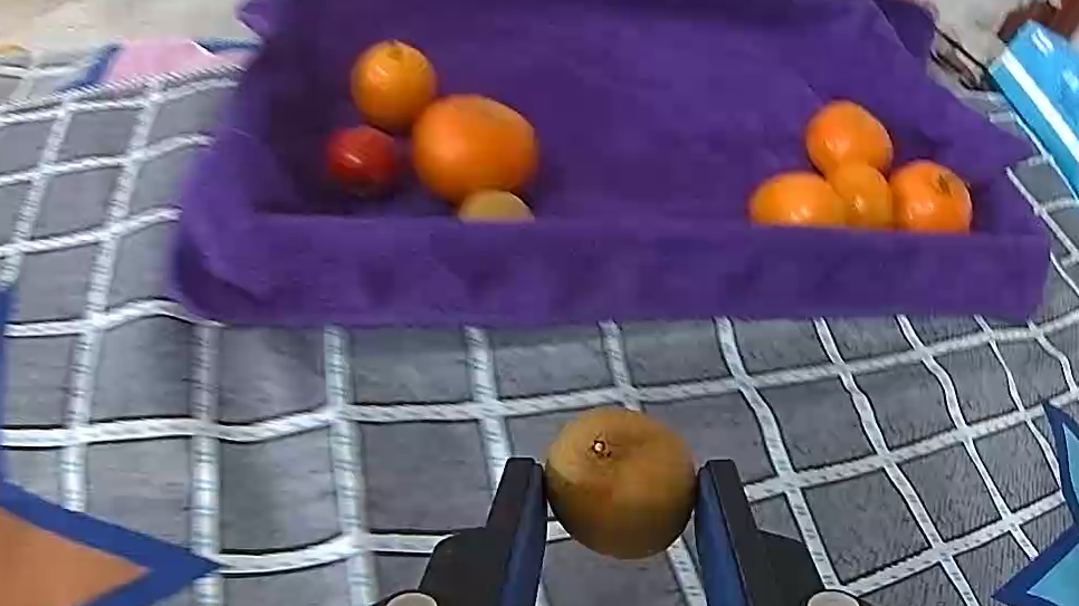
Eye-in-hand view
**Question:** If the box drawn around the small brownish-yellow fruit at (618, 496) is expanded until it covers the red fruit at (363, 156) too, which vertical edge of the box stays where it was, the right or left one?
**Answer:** right

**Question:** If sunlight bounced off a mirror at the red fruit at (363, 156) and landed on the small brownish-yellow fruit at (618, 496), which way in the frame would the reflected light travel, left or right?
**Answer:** right

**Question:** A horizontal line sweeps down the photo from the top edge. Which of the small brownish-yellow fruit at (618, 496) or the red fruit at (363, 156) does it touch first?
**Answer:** the red fruit

